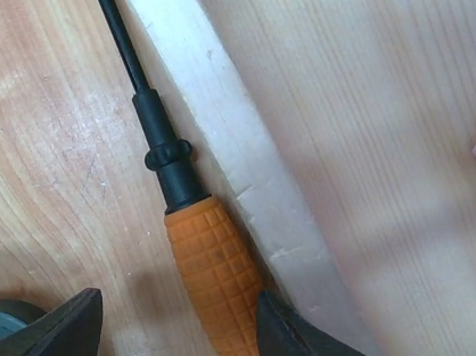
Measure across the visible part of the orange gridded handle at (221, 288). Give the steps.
Actual size: about 2.6 cm
Edge pixels: (191, 302), (259, 271)
Size in the image = sqrt((259 - 191)^2 + (302 - 271)^2) = 75 px
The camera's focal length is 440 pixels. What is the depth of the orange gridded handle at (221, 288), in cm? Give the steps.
Depth = focal length * actual size / size in the image = 440 * 2.6 / 75 = 15.3 cm
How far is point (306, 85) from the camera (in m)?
0.156
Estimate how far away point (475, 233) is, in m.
0.164
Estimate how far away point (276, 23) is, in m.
0.153
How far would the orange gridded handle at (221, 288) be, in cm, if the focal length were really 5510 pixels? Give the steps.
Depth = focal length * actual size / size in the image = 5510 * 2.6 / 75 = 191.0 cm
